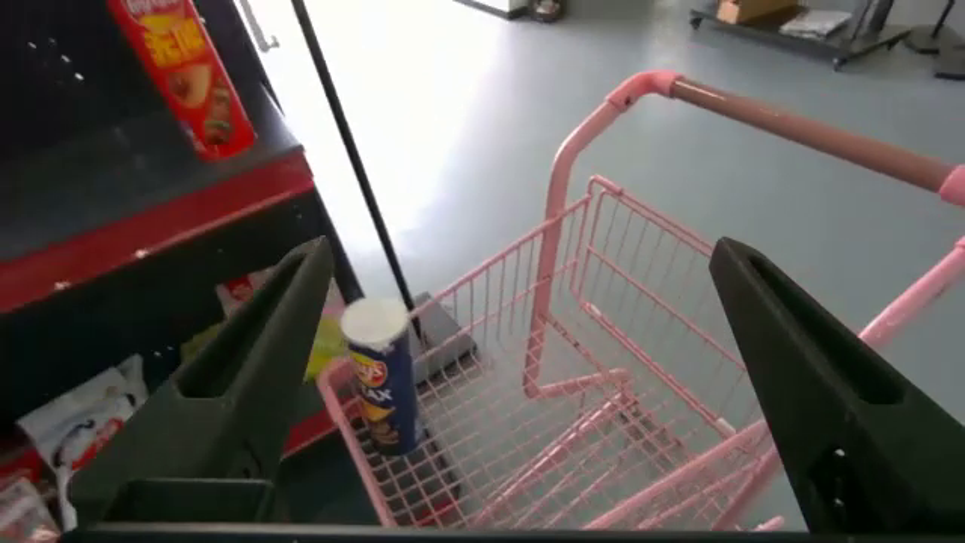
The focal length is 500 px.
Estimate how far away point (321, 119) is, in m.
2.544
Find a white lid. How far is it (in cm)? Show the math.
Pixel: (377, 315)
Opposite edges: (341, 324), (407, 324)
Span in the image = 407 - 341 = 66 px
True span ≈ 6.6 cm
Distance = focal length × true span / span in the image = 500 × 6.6 / 66 = 50.0 cm
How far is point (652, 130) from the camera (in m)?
2.345
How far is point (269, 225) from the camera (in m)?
0.858
